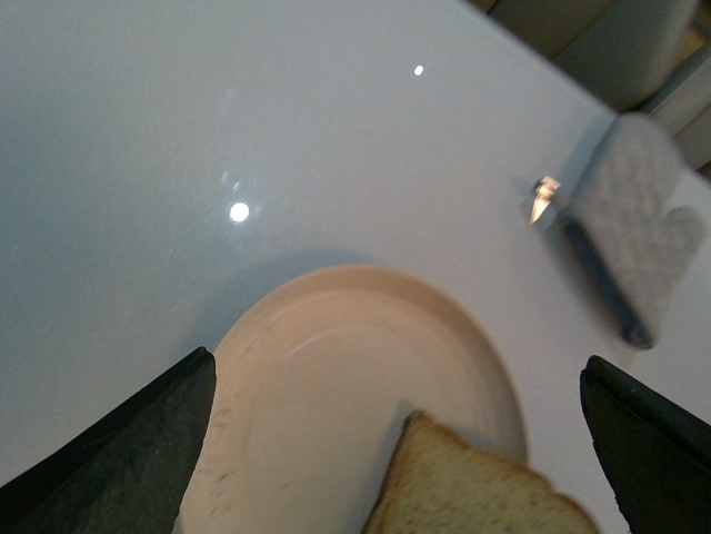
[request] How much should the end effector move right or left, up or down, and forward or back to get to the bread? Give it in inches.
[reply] Right by 2 inches / down by 7 inches / forward by 3 inches.
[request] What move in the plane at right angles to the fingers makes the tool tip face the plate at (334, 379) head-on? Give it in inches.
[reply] Left by 1 inch / down by 5 inches.
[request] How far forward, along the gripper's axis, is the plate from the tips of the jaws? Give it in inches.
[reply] Approx. 5 inches.
